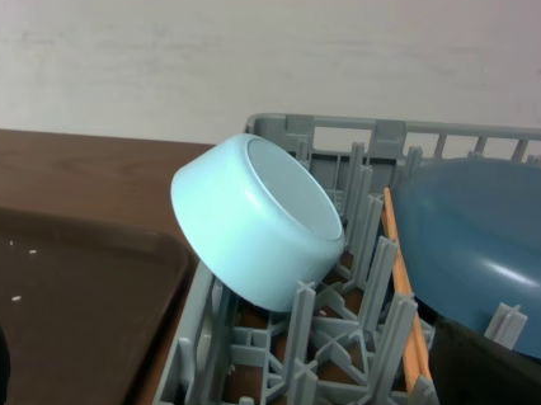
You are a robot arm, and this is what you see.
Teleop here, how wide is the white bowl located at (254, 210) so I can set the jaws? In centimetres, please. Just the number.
10.1
